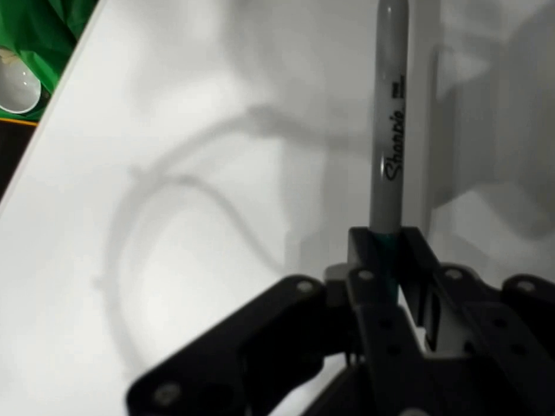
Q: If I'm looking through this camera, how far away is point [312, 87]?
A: approximately 7.6 inches
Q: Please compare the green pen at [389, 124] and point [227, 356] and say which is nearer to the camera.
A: point [227, 356]
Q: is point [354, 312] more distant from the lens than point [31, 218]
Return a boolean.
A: false
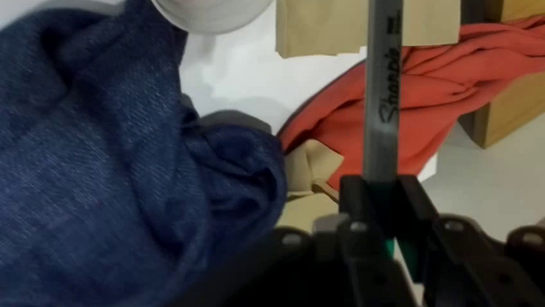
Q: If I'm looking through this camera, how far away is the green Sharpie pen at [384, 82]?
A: approximately 6.1 inches
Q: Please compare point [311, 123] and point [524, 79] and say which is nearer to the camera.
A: point [311, 123]
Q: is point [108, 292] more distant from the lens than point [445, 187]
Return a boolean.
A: false
